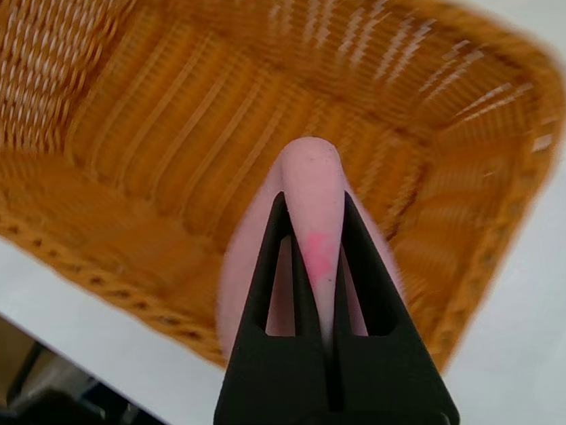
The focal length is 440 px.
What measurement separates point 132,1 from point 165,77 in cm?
5.8

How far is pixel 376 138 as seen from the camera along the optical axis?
11.33 inches

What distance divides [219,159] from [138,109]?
0.07 m

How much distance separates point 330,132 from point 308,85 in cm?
3.6

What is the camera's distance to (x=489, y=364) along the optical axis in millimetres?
268

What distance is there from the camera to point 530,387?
0.27 m

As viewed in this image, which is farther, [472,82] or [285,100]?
[285,100]

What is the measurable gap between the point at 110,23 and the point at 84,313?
0.19 metres

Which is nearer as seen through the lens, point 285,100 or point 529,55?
point 529,55

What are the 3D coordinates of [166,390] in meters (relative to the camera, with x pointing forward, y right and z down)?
(0.266, -0.072, 0.110)

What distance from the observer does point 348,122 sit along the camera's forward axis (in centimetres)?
29.0

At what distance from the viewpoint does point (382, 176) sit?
28.3 cm

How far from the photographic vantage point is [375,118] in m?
0.29

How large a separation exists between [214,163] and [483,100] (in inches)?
6.38

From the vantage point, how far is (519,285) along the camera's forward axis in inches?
10.79

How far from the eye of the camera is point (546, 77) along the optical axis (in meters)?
0.20

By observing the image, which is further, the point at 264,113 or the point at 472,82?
the point at 264,113

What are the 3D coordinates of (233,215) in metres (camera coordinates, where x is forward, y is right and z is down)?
(0.279, -0.032, 0.002)

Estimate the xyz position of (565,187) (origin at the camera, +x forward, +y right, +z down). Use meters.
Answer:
(0.282, 0.179, -0.016)

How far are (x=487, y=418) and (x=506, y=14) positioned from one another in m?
0.26

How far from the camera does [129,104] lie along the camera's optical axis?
0.30 m
